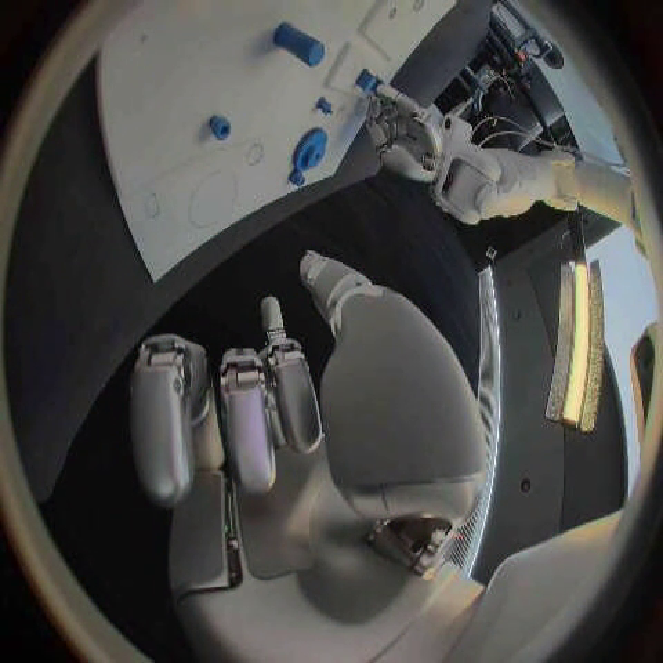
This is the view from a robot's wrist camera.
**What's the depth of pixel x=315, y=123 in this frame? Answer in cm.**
The depth is 18.9cm.

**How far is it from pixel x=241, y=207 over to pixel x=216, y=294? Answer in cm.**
~13.0cm

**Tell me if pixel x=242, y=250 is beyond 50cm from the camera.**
no

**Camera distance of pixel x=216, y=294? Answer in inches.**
Close to 11.1in.

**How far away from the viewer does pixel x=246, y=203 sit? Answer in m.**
Depth: 0.218m.

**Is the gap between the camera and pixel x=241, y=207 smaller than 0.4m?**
yes

